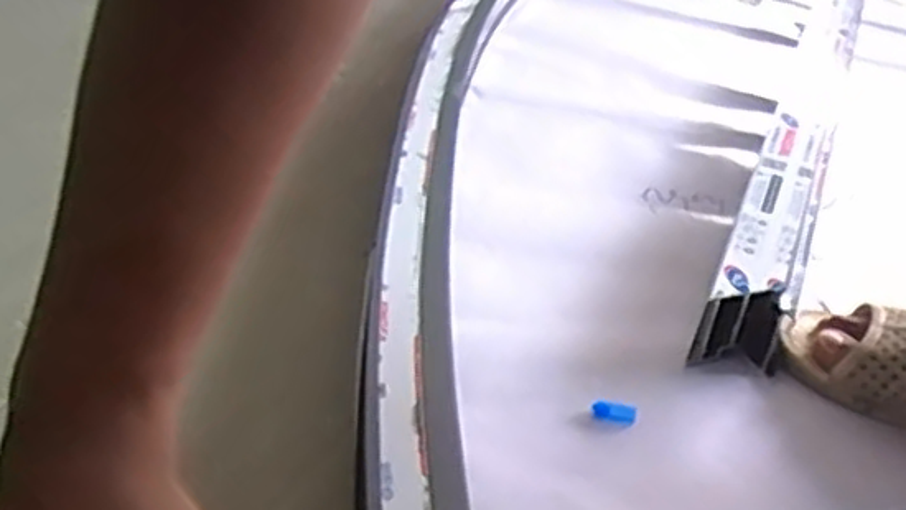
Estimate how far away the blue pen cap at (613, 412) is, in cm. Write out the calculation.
Edge pixels: (591, 408), (636, 416)
True size ~ 3.0 cm
Size in the image = sqrt((636 - 591)**2 + (416 - 408)**2) = 46 px
Focal length ~ 950 px
Depth = focal length * true size / size in the image = 950 * 3.0 / 46 = 62.0 cm
